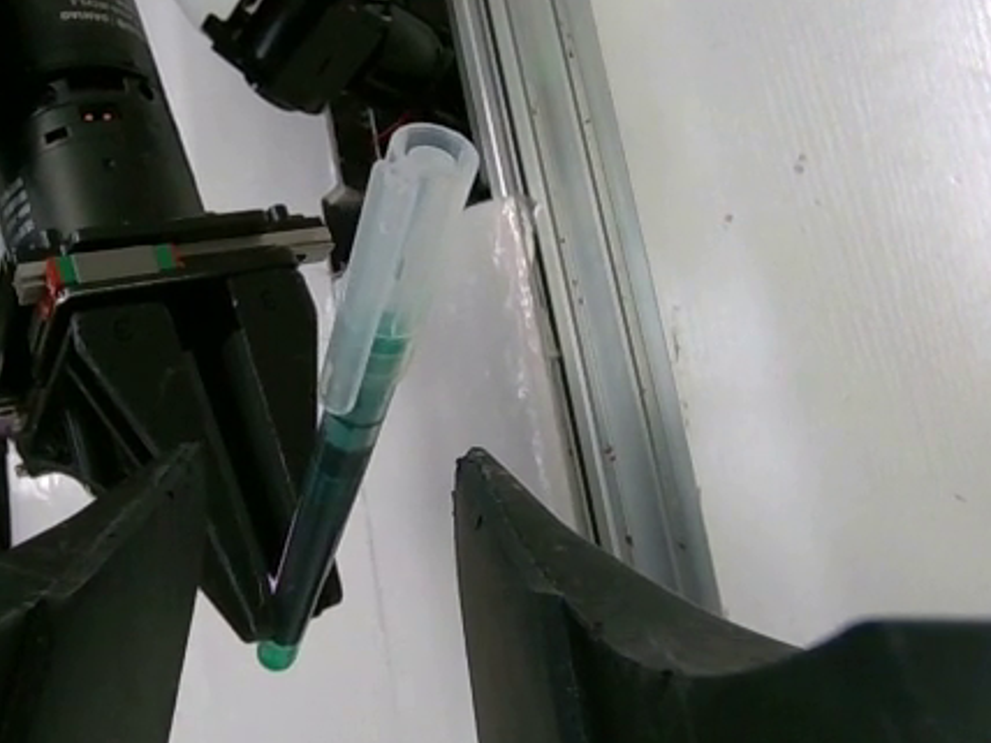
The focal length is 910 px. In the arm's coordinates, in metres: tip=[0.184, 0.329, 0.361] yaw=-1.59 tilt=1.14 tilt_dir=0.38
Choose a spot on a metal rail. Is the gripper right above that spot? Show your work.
Metal rail: pixel (575, 260)
Where the gripper would land: (327, 464)
Error right in the image ≈ -0.127 m, after correcting for the viewing angle (in raw pixels, the point is right of the landing spot)
Error up in the image ≈ 0.111 m
Image right, in the arm's axes = (cos(yaw), sin(yaw)) = (cos(-1.59), sin(-1.59)) = (-0.019, -1.000)
Image up, in the arm's axes = (-sin(yaw), cos(yaw)) = (1.000, -0.019)
Move = error right · image right + error up · image up = -0.127 · (-0.019, -1.000) + 0.111 · (1.000, -0.019) = (0.113, 0.125) m
New position = tip + move = (0.184, 0.329) + (0.113, 0.125) = (0.297, 0.454) m
Length of the move = √(0.113² + 0.125²) = 0.169 m
Lined up (within 0.02 m)? 0.169 ≥ 0.02, so no
